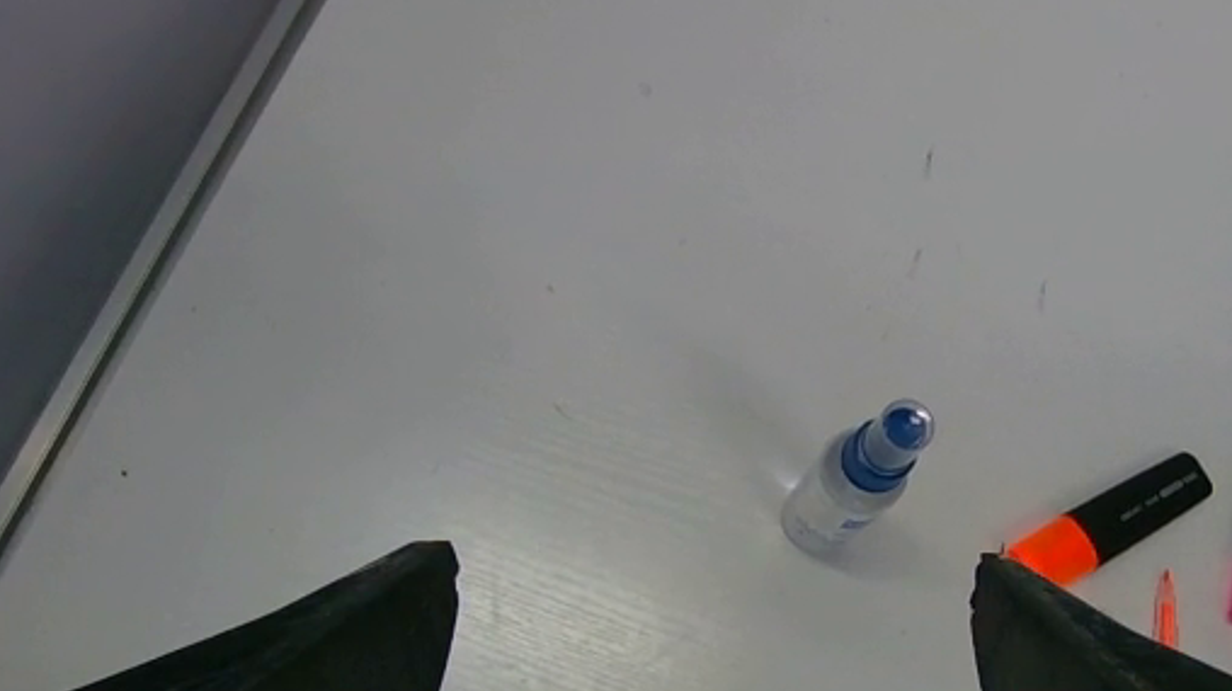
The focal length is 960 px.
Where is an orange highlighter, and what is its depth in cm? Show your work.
Position in the image: (1104, 527)
Endpoints: (1095, 498), (1127, 550)
Span in pixels = √((1127 - 1095)² + (550 - 498)²) = 61 px
Real span ≈ 2.6 cm
Depth = focal length × real span / span in pixels = 960 × 2.6 / 61 = 40.9 cm
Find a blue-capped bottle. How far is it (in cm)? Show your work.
Position in the image: (857, 481)
Endpoints: (830, 446), (890, 506)
Span in pixels = √((890 - 830)² + (506 - 446)²) = 85 px
Real span ≈ 2.9 cm
Depth = focal length × real span / span in pixels = 960 × 2.9 / 85 = 32.8 cm
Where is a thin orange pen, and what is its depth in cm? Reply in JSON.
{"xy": [1165, 587], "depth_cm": 42.2}
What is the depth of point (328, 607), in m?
0.112
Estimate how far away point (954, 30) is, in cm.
49.2
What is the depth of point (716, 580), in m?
0.396
